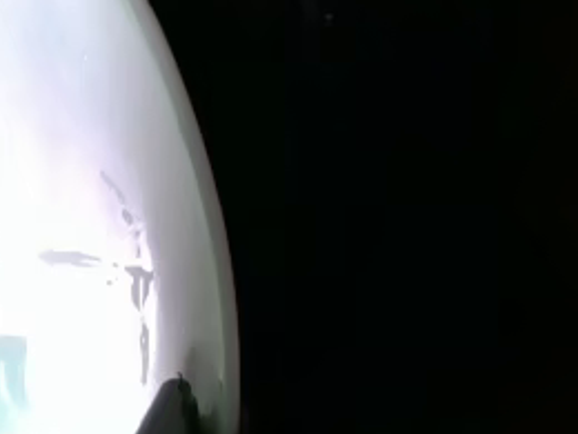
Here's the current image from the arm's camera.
Query: Quick one: depth of pixel column 92, row 377? Use millimetres. A rough figure will do. Answer in a sentence.
Result: I'd estimate 103 millimeters.
Query: Depth of pixel column 14, row 194 from the viewer? Use millimetres. A rough figure will do. Tell me briefly.
Result: Roughly 98 millimeters from the viewpoint.
Query: How far away does pixel column 172, row 139 sit from the point where this was shot? Use millimetres. A rough figure will do. Tell me briefly.
Result: Close to 94 millimeters.
Query: Find the depth of pixel column 194, row 156. Use millimetres. A rough figure will do. Tell me briefly.
Result: Close to 94 millimeters.
Query: 61 millimeters — is pixel column 54, row 96 closer than that to the camera? Return a boolean.
Result: false
Query: Less than 130 millimeters from the camera: is that where pixel column 170, row 119 is? Return a boolean.
Result: true
Query: In this picture, how far from the camera is pixel column 50, row 388? Use millimetres. A rough figure will do. Tell me briefly.
Result: 105 millimeters, roughly.
